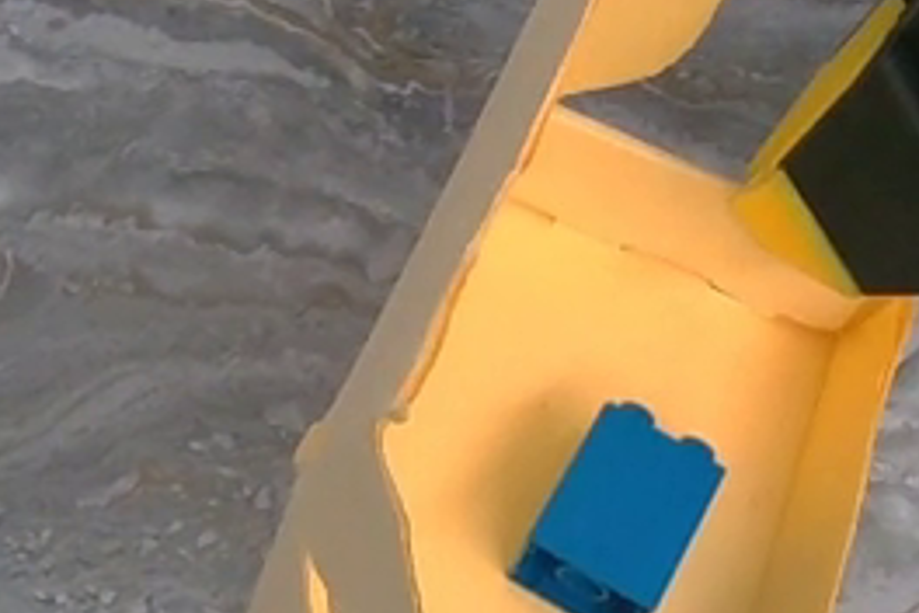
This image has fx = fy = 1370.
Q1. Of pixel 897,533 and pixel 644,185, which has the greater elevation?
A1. pixel 644,185

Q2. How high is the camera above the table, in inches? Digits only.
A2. 12.4

